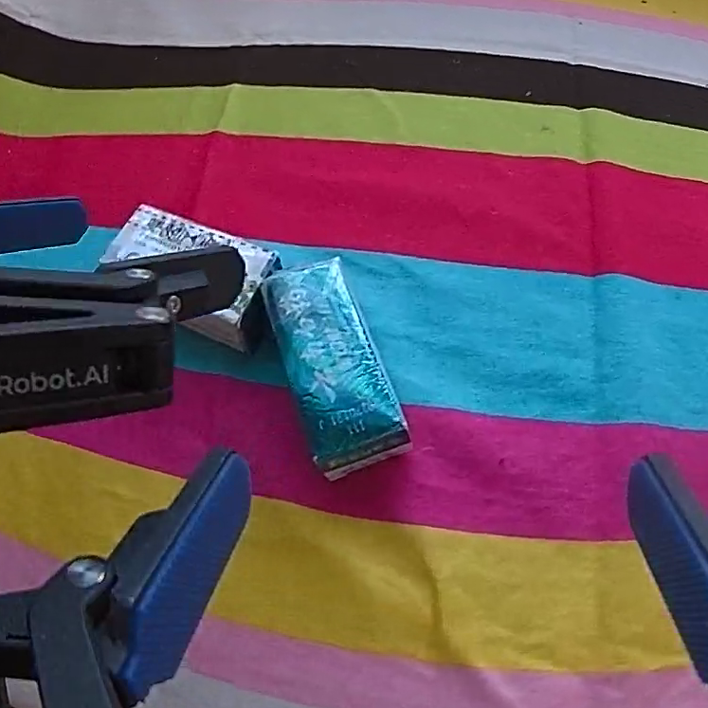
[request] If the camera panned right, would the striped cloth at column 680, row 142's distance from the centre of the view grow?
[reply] no
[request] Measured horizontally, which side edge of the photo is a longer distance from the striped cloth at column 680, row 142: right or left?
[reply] left
